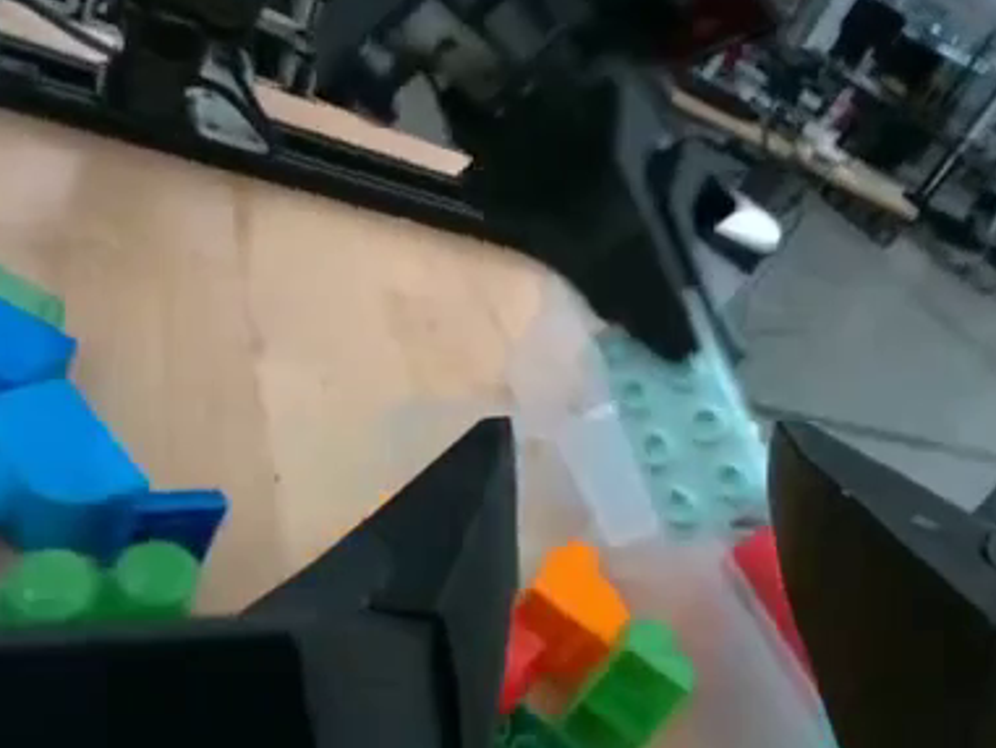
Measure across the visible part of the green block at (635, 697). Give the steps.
Real span ≈ 3.3 cm
Edges: (596, 669), (666, 720)
Span in pixels = √((666 − 596)² + (720 − 669)²) = 87 px
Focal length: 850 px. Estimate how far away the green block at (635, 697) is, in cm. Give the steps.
Depth = focal length × real span / span in pixels = 850 × 3.3 / 87 = 32.2 cm
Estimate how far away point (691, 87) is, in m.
2.579
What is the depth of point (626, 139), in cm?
23.7
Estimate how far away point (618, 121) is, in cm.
23.6
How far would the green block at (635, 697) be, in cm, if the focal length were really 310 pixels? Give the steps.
Depth = focal length × real span / span in pixels = 310 × 3.3 / 87 = 11.8 cm
